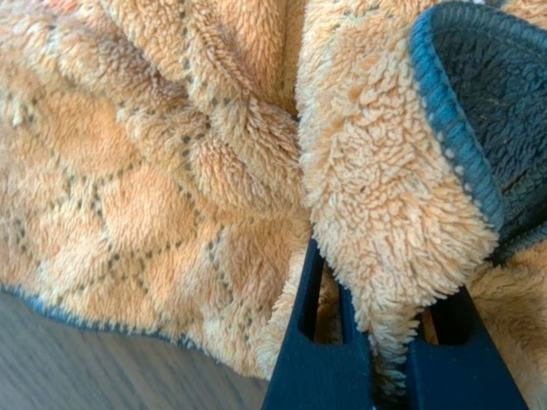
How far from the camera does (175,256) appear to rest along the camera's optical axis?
0.146 m

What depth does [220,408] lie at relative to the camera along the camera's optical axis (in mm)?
170

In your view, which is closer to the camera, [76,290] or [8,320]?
[76,290]

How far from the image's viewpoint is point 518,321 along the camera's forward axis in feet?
0.379

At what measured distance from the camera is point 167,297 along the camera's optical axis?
148mm

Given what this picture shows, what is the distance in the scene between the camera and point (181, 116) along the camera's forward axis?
0.445 feet

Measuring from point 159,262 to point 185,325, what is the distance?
0.022 m

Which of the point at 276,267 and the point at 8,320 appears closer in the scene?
the point at 276,267

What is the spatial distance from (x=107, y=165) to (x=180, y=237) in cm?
3.1

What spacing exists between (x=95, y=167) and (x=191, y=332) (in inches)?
2.35

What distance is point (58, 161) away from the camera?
0.146 meters

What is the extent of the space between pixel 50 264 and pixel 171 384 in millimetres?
60

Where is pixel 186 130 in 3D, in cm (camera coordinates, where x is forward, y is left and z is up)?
(13.5, 2.5, 2.2)

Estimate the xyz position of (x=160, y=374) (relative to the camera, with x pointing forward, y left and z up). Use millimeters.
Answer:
(169, 41, -62)

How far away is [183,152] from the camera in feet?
0.445

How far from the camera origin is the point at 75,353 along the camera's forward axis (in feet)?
0.561

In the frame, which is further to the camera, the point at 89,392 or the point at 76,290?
the point at 89,392

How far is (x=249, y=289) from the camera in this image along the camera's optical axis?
14.1 centimetres

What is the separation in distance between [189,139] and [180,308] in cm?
5.4

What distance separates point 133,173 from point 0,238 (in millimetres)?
50

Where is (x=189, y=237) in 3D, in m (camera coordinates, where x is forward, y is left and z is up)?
(0.144, 0.026, -0.010)
